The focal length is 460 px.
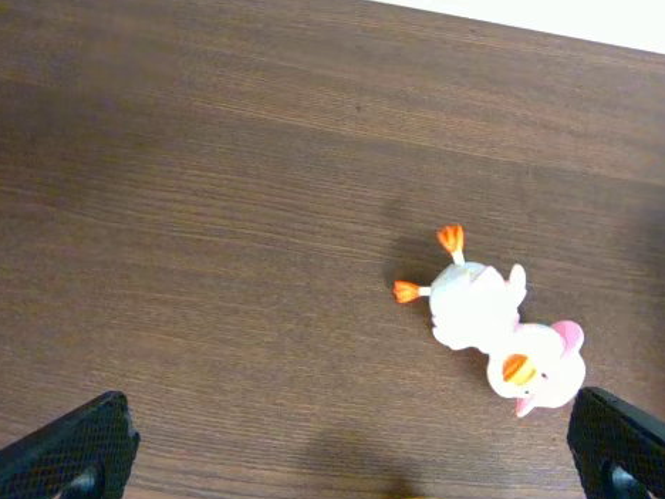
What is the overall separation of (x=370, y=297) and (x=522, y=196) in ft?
0.50

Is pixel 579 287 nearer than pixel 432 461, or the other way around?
pixel 432 461

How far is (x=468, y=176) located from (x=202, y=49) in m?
0.25

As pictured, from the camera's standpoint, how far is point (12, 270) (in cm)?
32.2

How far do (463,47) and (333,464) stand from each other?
0.36 meters

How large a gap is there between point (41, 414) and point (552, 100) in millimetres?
454

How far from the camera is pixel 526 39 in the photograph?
0.42 meters

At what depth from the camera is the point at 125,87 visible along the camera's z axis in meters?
0.38

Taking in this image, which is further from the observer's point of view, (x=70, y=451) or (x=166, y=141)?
(x=166, y=141)

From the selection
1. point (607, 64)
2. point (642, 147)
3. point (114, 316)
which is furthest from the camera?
point (607, 64)

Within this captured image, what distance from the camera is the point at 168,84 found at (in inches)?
15.02

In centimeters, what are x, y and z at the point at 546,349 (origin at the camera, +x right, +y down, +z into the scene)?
(12.5, 5.8, 26.3)

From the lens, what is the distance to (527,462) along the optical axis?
0.963 feet

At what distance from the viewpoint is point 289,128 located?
0.37 meters

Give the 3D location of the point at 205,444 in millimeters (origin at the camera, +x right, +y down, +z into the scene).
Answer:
(-79, 121, 289)

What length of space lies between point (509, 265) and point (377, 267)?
101 millimetres

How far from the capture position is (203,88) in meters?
0.38

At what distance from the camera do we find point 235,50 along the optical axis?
398 millimetres

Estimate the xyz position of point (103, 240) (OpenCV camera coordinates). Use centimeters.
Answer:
(-16.1, -0.6, 33.2)

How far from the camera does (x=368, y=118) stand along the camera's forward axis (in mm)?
381

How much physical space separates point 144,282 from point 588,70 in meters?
0.42

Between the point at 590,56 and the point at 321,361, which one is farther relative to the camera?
the point at 590,56

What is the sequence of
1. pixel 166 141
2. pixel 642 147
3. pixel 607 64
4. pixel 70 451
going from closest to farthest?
1. pixel 70 451
2. pixel 166 141
3. pixel 642 147
4. pixel 607 64
